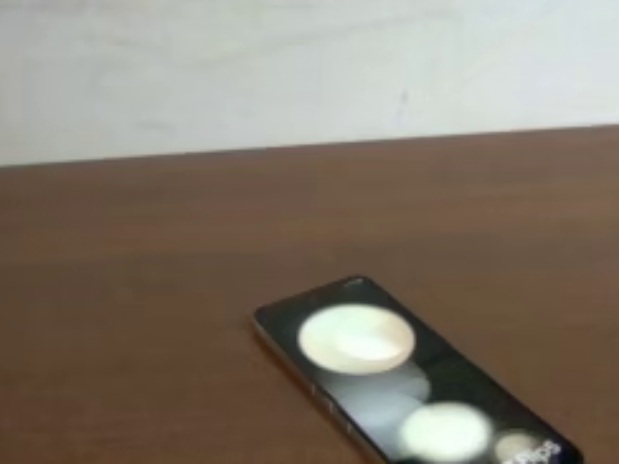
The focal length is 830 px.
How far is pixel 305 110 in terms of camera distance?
2.012 ft

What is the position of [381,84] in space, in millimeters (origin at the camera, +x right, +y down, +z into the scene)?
(52, -107, 610)

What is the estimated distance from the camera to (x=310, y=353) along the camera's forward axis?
1.306 feet

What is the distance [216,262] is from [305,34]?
0.639ft

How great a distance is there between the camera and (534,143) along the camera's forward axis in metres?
0.616

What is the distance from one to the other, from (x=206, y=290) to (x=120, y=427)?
113 mm

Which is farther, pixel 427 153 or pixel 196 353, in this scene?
pixel 427 153

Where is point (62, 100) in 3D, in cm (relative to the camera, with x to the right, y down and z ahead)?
(-17.9, -9.5, 58.9)

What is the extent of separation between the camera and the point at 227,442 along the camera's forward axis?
0.351m

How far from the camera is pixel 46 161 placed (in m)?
0.610

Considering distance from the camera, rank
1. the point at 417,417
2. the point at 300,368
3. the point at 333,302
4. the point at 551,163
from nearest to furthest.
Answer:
the point at 417,417
the point at 300,368
the point at 333,302
the point at 551,163

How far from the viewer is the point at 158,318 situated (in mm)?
434

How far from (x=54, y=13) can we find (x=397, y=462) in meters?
0.392

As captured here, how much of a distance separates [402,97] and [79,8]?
23.8cm

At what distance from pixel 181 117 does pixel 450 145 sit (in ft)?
0.652

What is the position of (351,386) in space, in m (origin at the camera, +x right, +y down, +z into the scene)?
(0.019, 0.071, 0.377)

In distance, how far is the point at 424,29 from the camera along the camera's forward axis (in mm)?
594

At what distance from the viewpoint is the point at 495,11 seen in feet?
1.946

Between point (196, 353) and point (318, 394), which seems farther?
point (196, 353)

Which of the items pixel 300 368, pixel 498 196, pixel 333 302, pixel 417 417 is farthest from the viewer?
pixel 498 196

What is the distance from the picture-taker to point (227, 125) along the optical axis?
612mm

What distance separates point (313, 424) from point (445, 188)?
244 millimetres

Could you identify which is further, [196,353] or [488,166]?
[488,166]
